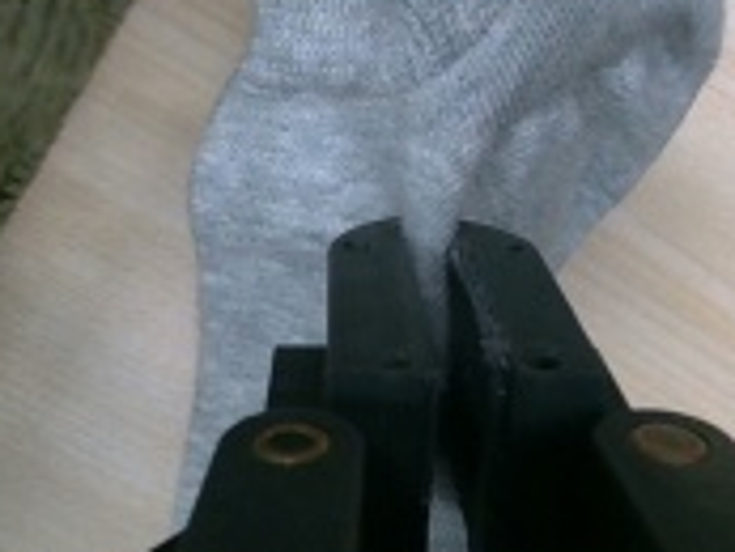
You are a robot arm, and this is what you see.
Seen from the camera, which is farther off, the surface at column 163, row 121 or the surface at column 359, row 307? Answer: surface at column 163, row 121
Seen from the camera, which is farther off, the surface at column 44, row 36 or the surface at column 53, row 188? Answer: surface at column 53, row 188
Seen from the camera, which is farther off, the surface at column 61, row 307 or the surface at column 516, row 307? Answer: surface at column 61, row 307
